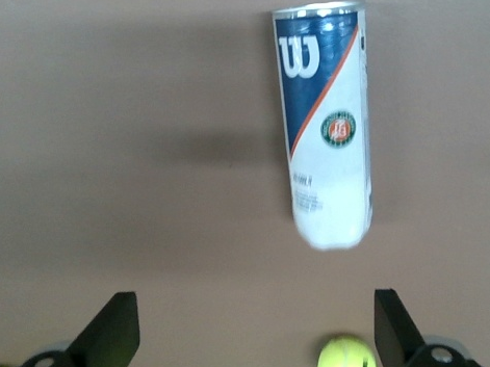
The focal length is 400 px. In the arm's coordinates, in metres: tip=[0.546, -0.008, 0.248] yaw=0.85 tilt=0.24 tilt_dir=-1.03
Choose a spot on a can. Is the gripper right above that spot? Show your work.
Can: pixel (318, 36)
Going straight down, the gripper lands at: (288, 128)
Error right in the image ≈ 0.027 m
Error up in the image ≈ 0.090 m
Image right, in the arm's axes = (cos(yaw), sin(yaw)) = (cos(0.85), sin(0.85)) = (0.660, 0.751)
Image up, in the arm's axes = (-sin(yaw), cos(yaw)) = (-0.751, 0.660)
Move = error right × image right + error up × image up = 0.027 × (0.660, 0.751) + 0.090 × (-0.751, 0.660) = (-0.050, 0.080) m
Goal = tip + move = (0.546, -0.008) + (-0.050, 0.080) = (0.496, 0.072) m
Distance to move = √((-0.050)² + 0.080²) = 0.094 m
Lined up (within 0.02 m)? 0.094 ≥ 0.02, so no
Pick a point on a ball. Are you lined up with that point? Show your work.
Ball: pixel (346, 362)
Going straight down, the gripper lands at: (288, 128)
Error right in the image ≈ 0.066 m
Error up in the image ≈ -0.263 m
Image right, in the arm's axes = (cos(yaw), sin(yaw)) = (cos(0.85), sin(0.85)) = (0.660, 0.751)
Image up, in the arm's axes = (-sin(yaw), cos(yaw)) = (-0.751, 0.660)
Move = error right × image right + error up × image up = 0.066 × (0.660, 0.751) + (-0.263) × (-0.751, 0.660) = (0.241, -0.124) m
Goal = tip + move = (0.546, -0.008) + (0.241, -0.124) = (0.787, -0.132) m
Distance to move = √(0.241² + (-0.124)²) = 0.271 m
Lined up (within 0.02 m)? 0.271 ≥ 0.02, so no
